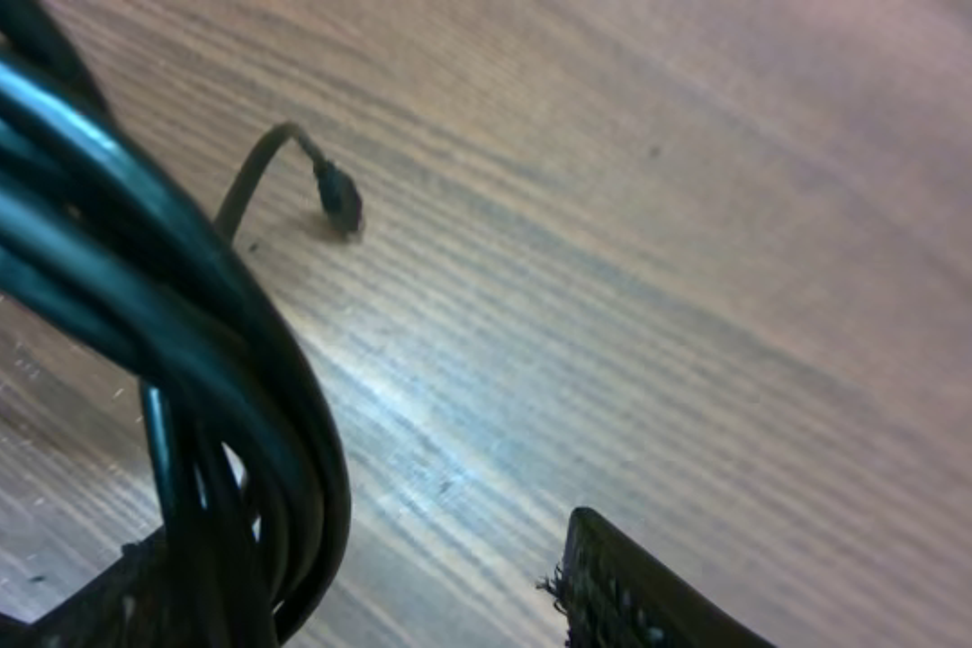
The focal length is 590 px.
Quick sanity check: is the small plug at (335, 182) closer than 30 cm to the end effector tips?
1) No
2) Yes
2
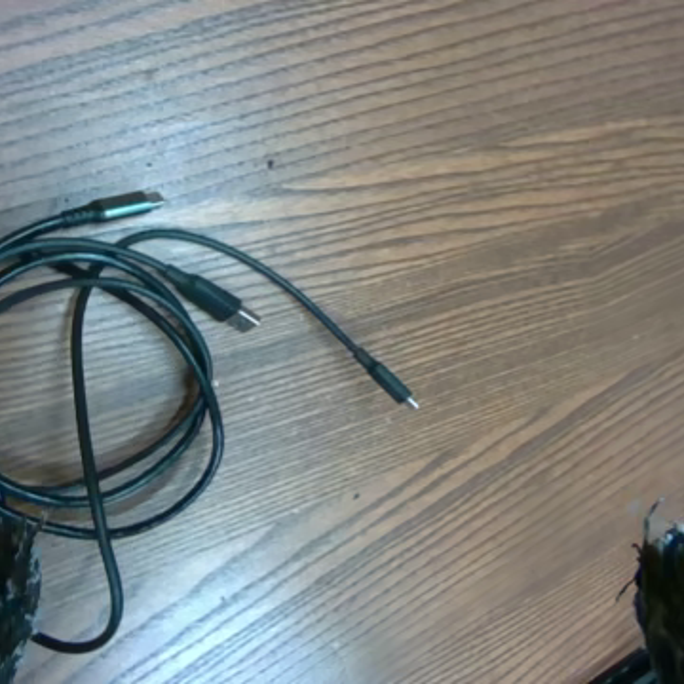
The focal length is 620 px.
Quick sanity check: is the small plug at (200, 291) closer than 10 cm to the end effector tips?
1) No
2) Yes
1
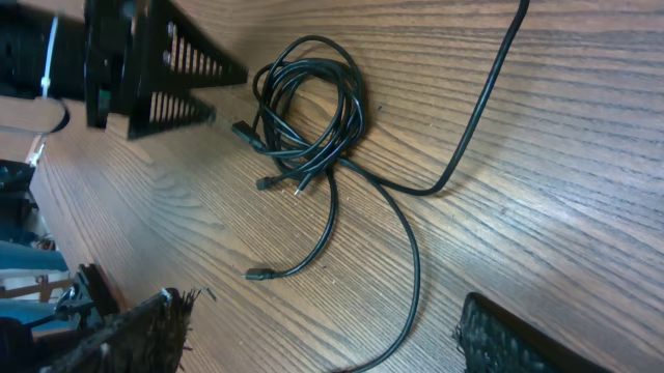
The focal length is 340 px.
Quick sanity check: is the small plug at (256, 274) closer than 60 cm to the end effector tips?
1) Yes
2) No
1
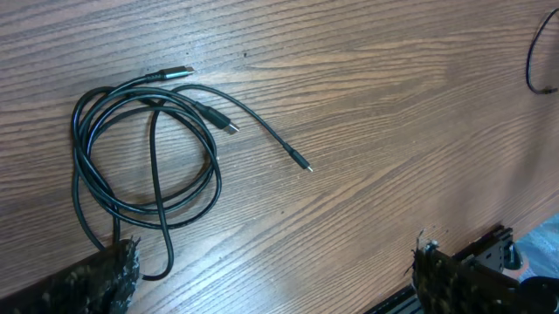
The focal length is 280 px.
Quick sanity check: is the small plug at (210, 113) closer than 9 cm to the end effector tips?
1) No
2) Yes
1
